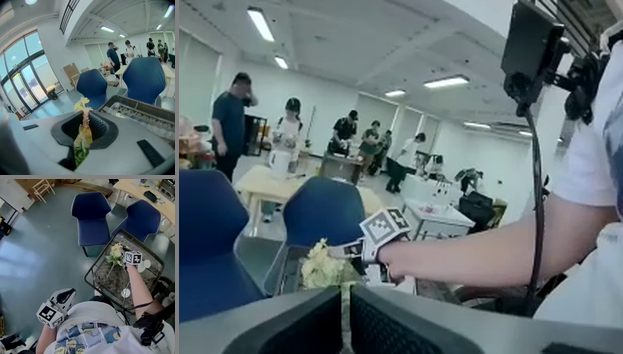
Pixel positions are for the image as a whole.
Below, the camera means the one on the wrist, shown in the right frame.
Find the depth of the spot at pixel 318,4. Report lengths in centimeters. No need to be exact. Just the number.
232

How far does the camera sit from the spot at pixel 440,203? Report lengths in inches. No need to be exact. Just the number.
97

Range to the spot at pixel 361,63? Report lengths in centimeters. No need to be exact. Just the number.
466

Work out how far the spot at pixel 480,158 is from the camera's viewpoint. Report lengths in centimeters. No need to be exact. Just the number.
583

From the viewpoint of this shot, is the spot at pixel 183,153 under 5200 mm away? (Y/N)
Y

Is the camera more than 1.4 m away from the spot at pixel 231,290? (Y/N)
N

